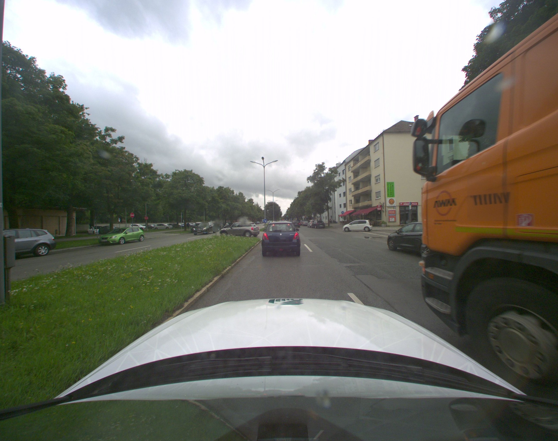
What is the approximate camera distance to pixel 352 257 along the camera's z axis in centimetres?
849

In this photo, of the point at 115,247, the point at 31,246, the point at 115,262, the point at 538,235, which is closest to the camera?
the point at 538,235

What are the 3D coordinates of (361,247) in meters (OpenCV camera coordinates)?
(4.33, 1.53, 11.49)

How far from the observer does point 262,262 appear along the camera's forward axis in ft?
25.2

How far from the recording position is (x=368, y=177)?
3947 cm

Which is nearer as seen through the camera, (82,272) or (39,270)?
(82,272)

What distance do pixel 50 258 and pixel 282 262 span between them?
12.0 meters

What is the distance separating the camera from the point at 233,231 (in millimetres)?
19377

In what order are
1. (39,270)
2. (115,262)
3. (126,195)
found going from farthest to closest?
(126,195), (39,270), (115,262)

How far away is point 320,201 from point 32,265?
1479 inches

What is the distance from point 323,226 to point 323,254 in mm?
29179

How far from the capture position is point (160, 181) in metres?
43.2

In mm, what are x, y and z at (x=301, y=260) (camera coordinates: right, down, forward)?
(697, 1557, 7987)

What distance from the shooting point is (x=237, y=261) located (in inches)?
295

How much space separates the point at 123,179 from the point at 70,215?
9603 millimetres

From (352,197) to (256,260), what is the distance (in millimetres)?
44205

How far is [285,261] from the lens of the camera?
7933mm

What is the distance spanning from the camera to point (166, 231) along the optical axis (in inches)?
1574

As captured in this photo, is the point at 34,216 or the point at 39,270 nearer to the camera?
the point at 39,270

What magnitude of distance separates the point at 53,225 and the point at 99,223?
2984cm

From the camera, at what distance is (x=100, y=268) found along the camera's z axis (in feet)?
18.7

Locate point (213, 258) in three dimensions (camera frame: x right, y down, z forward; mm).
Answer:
(-2134, 1182, 6385)

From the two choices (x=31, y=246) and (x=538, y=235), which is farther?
(x=31, y=246)
